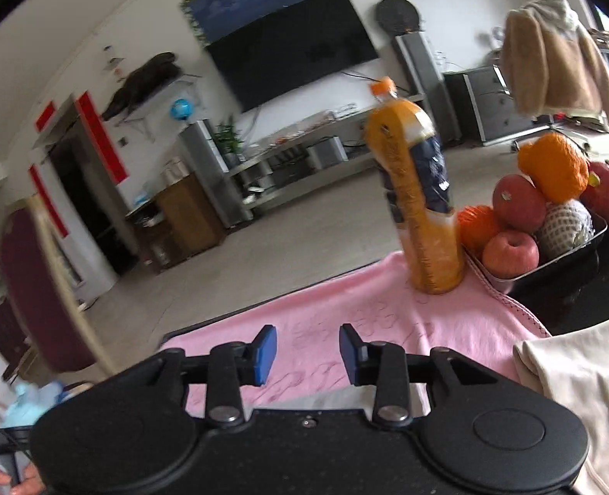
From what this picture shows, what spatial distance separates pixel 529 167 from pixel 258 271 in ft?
4.521

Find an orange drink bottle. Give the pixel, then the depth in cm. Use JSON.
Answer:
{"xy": [420, 212], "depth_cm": 31.2}

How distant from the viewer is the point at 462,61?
1.715 metres

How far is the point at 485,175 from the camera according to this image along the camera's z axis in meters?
1.367

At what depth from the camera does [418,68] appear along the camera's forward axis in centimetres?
169.7

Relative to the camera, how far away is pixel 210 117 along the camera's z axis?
6.891 feet

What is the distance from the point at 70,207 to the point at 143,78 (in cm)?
203.6

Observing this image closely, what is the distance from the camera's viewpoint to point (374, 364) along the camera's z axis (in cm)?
8.7

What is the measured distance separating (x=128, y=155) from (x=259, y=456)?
2.903m

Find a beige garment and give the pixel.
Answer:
(566, 382)

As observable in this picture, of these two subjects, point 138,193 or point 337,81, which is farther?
point 138,193

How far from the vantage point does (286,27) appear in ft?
5.574

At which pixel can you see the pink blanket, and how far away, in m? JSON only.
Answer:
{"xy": [381, 316], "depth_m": 0.378}

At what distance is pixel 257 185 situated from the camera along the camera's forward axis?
2253 millimetres

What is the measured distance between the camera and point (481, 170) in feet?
4.726

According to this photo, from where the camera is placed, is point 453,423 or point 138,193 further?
point 138,193

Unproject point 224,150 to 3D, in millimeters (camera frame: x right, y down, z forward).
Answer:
(-624, -763, 2124)

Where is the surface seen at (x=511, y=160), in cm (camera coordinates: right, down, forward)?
(126.4, -55.9, 138.4)

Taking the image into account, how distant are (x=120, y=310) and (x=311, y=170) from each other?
6.655 feet

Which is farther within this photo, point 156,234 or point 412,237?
point 156,234

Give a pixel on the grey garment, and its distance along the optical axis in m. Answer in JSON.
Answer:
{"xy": [323, 400], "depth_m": 0.297}
